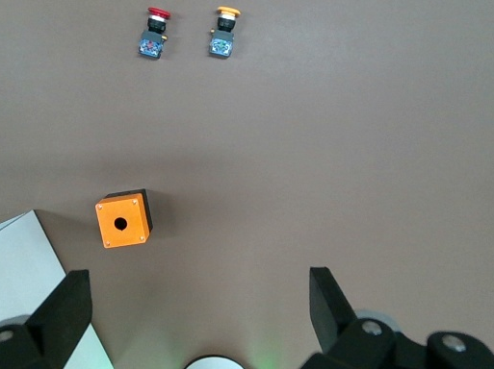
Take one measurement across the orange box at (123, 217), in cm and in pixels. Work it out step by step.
Physical span ≈ 8.9 cm
Opposite edges: (119, 192), (128, 244)
Span in the image = √((128 − 119)² + (244 − 192)²) = 53 px
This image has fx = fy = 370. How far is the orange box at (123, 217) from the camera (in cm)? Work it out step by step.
Depth = focal length × physical span / span in the image = 370 × 8.9 / 53 = 62.1 cm
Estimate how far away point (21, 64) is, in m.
0.641
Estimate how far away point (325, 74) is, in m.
0.640
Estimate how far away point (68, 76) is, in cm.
64.3
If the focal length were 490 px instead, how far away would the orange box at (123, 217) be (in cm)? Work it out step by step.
Depth = focal length × physical span / span in the image = 490 × 8.9 / 53 = 82.3 cm
